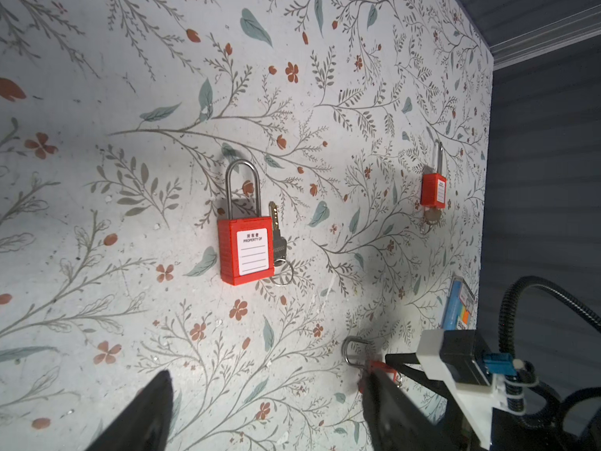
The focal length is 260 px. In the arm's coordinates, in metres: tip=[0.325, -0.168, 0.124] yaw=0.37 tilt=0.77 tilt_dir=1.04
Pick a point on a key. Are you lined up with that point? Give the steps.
Key: pixel (280, 242)
Where the gripper would land if lowered straight down: (169, 310)
Error right in the picture ≈ 0.098 m
Error up in the picture ≈ 0.042 m
Picture right, in the arm's axes = (cos(yaw), sin(yaw)) = (cos(0.37), sin(0.37)) = (0.932, 0.362)
Picture up, in the arm's axes = (-sin(yaw), cos(yaw)) = (-0.362, 0.932)
Move = error right · picture right + error up · picture up = 0.098 · (0.932, 0.362) + 0.042 · (-0.362, 0.932) = (0.076, 0.075) m
New position = tip + move = (0.325, -0.168) + (0.076, 0.075) = (0.401, -0.093) m
Length of the move = √(0.076² + 0.075²) = 0.107 m
Lined up (within 0.02 m)? 0.107 ≥ 0.02, so no
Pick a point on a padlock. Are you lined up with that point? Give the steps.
Padlock: pixel (246, 236)
Where the gripper would land if lowered straight down: (169, 310)
Error right in the picture ≈ 0.049 m
Error up in the picture ≈ 0.047 m
Picture right, in the arm's axes = (cos(yaw), sin(yaw)) = (cos(0.37), sin(0.37)) = (0.932, 0.362)
Picture up, in the arm's axes = (-sin(yaw), cos(yaw)) = (-0.362, 0.932)
Move = error right · picture right + error up · picture up = 0.049 · (0.932, 0.362) + 0.047 · (-0.362, 0.932) = (0.029, 0.062) m
New position = tip + move = (0.325, -0.168) + (0.029, 0.062) = (0.354, -0.106) m
Length of the move = √(0.029² + 0.062²) = 0.068 m
Lined up (within 0.02 m)? 0.068 ≥ 0.02, so no
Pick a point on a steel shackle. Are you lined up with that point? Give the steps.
Steel shackle: pixel (241, 161)
Where the gripper would land if lowered straight down: (169, 310)
Error right in the picture ≈ 0.049 m
Error up in the picture ≈ 0.100 m
Picture right, in the arm's axes = (cos(yaw), sin(yaw)) = (cos(0.37), sin(0.37)) = (0.932, 0.362)
Picture up, in the arm's axes = (-sin(yaw), cos(yaw)) = (-0.362, 0.932)
Move = error right · picture right + error up · picture up = 0.049 · (0.932, 0.362) + 0.100 · (-0.362, 0.932) = (0.009, 0.111) m
New position = tip + move = (0.325, -0.168) + (0.009, 0.111) = (0.334, -0.057) m
Length of the move = √(0.009² + 0.111²) = 0.111 m
Lined up (within 0.02 m)? 0.111 ≥ 0.02, so no
